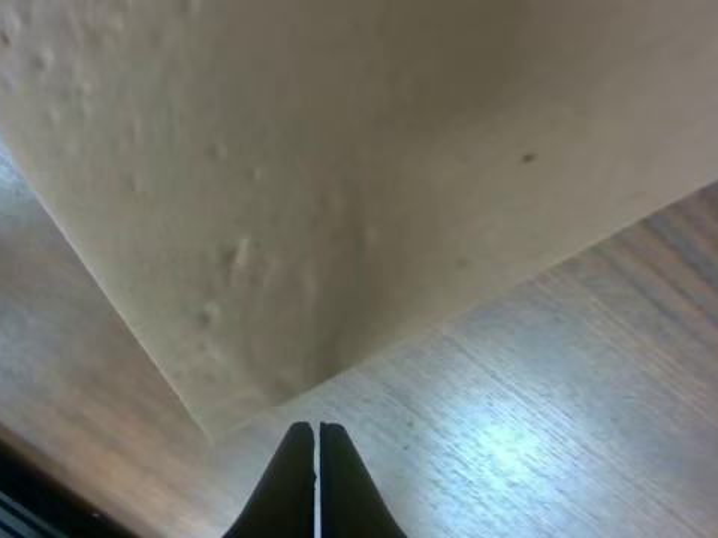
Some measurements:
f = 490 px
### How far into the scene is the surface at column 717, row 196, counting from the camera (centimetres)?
About 18.8 centimetres from the camera.

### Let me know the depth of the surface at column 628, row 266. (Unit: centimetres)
It's roughly 20.1 centimetres from the lens.

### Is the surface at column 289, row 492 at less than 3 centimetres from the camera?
No.

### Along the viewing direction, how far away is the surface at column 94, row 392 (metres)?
Maybe 0.265 metres.

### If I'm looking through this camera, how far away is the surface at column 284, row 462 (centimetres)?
Somewhere near 7.3 centimetres.

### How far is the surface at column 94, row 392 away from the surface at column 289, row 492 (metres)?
I get 0.248 metres.

